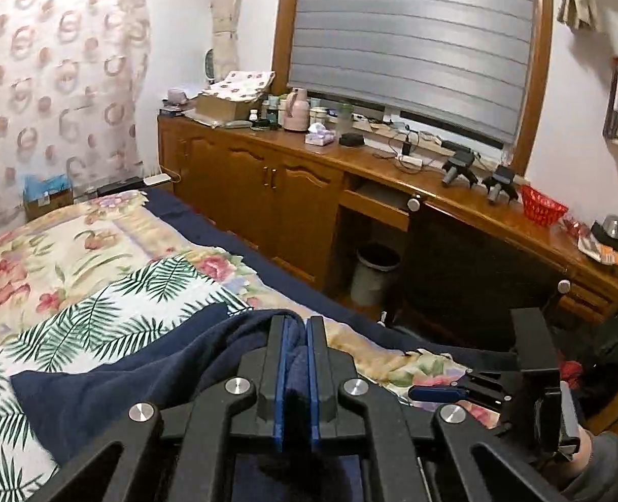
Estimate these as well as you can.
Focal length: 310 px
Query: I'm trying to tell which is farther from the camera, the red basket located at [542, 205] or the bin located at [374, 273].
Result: bin
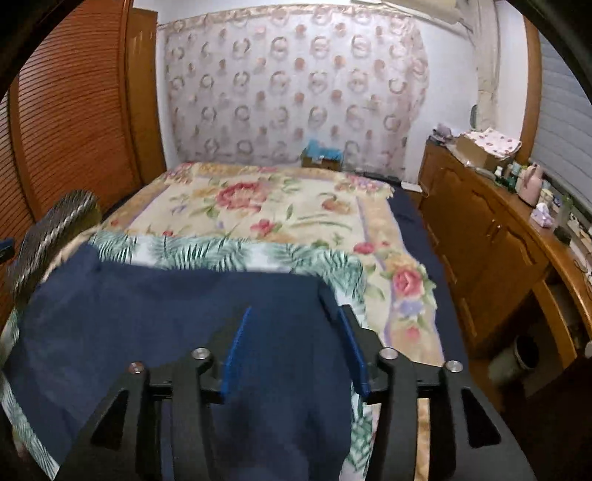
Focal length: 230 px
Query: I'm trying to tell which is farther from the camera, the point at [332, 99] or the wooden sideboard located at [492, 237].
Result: point at [332, 99]
